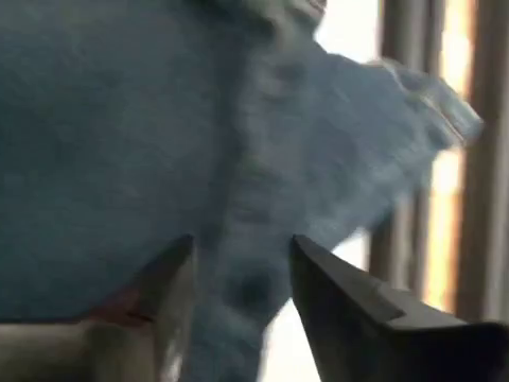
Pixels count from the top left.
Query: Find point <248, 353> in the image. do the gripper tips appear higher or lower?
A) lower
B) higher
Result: B
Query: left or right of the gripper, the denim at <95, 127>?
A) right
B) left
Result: B
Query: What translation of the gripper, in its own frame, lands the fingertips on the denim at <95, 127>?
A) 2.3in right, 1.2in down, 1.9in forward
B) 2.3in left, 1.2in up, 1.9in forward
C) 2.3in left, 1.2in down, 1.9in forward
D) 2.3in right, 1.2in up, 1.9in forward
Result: B
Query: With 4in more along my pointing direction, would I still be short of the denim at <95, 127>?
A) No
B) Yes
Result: A
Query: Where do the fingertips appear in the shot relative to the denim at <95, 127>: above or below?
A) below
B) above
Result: A
